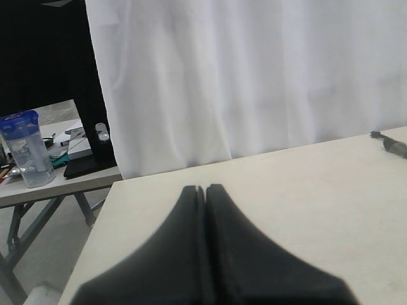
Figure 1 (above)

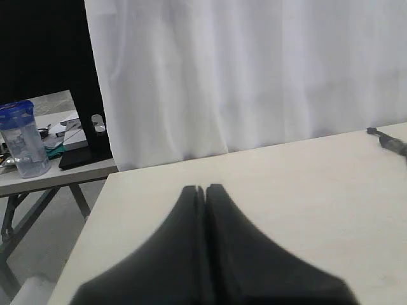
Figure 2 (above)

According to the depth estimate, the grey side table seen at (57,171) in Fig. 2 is 765 millimetres from the camera.
